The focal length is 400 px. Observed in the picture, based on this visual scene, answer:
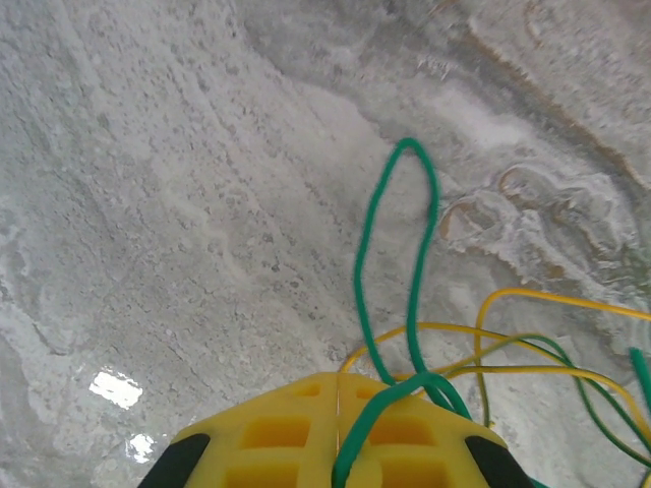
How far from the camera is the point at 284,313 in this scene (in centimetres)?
13.3

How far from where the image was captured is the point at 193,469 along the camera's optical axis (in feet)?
0.181

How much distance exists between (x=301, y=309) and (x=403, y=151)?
0.063 meters

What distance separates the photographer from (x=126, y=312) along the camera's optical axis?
12.6 centimetres

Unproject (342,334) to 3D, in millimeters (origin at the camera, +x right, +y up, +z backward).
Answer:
(4, -31, -135)

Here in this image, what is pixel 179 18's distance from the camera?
125mm

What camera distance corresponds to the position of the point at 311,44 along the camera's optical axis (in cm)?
13.1

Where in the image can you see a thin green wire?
(409,142)

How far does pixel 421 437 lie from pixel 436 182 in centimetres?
9.1

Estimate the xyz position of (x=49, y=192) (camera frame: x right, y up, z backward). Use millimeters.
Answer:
(-87, 16, -122)

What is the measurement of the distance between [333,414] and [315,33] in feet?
0.383

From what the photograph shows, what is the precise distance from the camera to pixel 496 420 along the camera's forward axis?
0.471 ft

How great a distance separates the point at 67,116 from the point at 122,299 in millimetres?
59

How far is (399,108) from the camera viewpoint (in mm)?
135

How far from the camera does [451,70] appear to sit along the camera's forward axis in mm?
137
